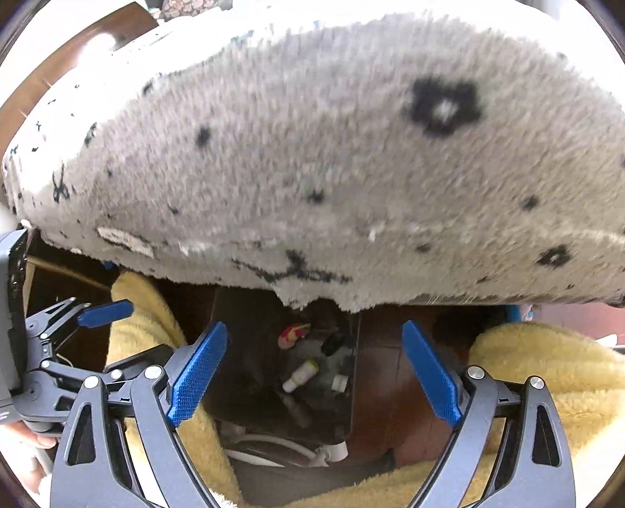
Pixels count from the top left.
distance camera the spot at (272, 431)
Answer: 13.2 in.
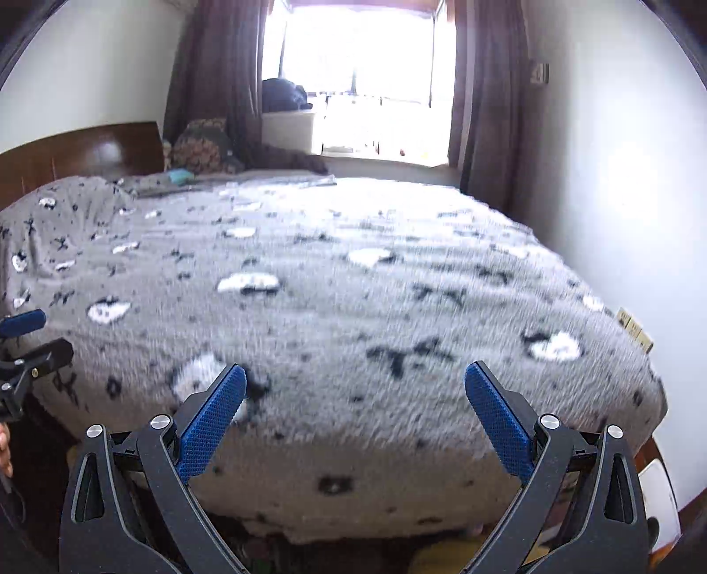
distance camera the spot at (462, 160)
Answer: 62.0 in.
